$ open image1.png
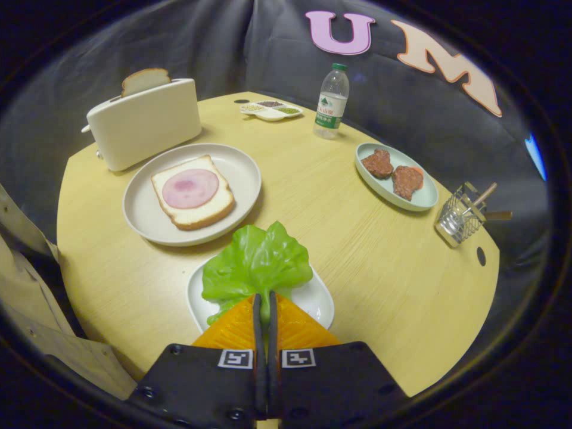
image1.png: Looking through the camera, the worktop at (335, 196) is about 31.3 cm away.
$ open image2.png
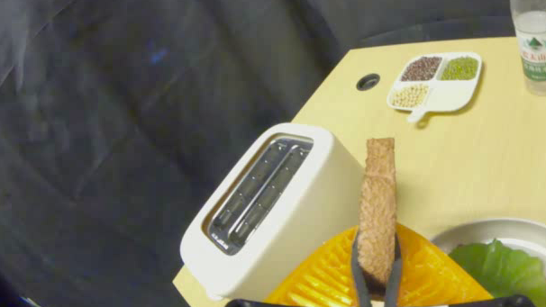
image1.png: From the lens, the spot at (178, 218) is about 21.6 cm away.
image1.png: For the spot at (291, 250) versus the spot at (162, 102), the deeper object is the spot at (162, 102).
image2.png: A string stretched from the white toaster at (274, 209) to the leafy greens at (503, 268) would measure 21.5 cm.
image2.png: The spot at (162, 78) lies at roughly 72.1 cm from the camera.
